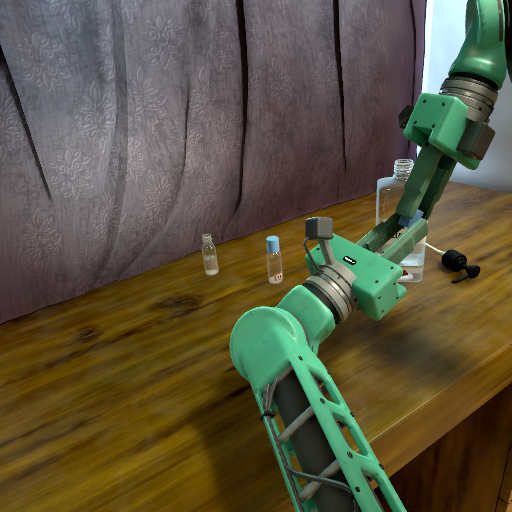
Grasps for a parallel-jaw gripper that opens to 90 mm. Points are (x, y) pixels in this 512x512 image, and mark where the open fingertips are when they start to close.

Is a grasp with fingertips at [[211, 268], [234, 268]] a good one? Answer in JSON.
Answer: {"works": false, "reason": "finger_hits_object"}

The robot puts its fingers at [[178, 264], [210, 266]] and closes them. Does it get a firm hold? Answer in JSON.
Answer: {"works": false, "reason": "finger_hits_object"}

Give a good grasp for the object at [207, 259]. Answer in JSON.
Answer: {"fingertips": [[199, 270], [223, 267]]}

